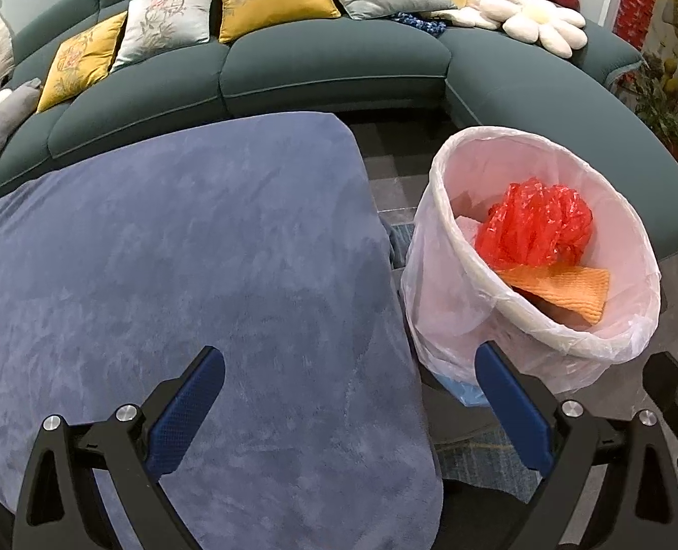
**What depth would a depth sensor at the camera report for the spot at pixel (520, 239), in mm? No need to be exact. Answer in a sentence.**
The spot at pixel (520, 239) sits about 249 mm away.

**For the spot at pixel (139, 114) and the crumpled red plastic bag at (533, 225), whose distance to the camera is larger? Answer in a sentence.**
The spot at pixel (139, 114), it's more distant.

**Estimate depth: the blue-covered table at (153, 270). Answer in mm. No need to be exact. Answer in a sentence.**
That's 286 mm.

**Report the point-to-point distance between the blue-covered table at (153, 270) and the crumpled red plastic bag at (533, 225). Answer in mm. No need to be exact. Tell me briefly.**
Around 376 mm.

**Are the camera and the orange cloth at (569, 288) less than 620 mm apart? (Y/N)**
Y

